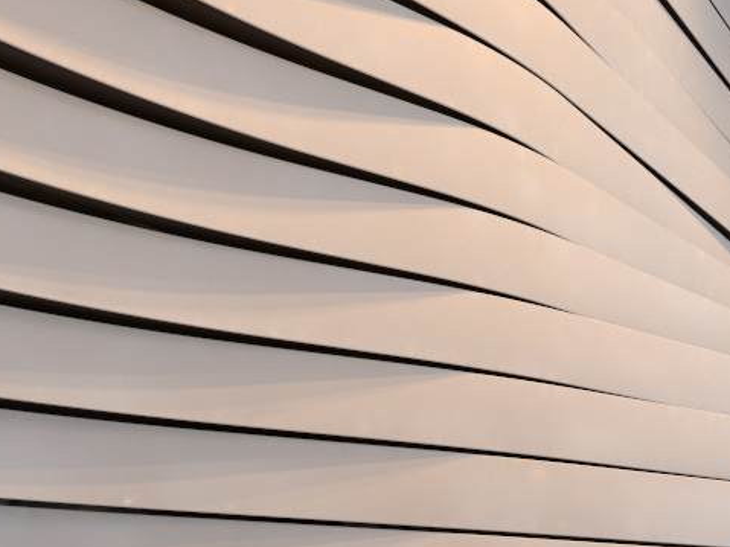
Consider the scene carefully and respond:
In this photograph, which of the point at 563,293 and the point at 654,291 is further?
the point at 654,291

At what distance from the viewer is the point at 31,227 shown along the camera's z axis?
8.32 ft

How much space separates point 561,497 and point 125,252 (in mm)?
1123

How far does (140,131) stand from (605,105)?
144cm

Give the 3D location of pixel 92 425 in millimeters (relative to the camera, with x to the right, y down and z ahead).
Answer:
(-538, 303, 2716)

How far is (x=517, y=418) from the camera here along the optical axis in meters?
3.04

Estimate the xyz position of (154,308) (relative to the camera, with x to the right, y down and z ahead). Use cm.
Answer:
(-40, 7, 267)

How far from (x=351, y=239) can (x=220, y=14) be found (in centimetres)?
51

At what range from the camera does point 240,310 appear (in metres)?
2.77

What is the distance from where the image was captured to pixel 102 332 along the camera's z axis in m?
2.68

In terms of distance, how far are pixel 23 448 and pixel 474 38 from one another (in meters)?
1.33

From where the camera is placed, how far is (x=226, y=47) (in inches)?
106

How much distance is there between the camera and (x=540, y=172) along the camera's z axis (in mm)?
3221

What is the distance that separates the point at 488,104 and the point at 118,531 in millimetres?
1234

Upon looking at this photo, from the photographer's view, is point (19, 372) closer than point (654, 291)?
Yes

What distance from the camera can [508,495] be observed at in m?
2.99

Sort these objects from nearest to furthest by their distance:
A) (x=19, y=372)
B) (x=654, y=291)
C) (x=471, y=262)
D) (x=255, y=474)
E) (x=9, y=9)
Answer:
(x=9, y=9) < (x=19, y=372) < (x=255, y=474) < (x=471, y=262) < (x=654, y=291)

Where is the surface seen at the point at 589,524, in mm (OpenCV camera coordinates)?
(521, 580, 3077)

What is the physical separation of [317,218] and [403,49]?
1.32 ft

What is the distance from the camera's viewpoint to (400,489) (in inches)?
114

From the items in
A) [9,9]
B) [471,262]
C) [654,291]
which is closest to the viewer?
[9,9]

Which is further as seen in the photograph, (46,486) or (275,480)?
(275,480)

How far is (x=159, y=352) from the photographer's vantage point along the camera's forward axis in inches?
108
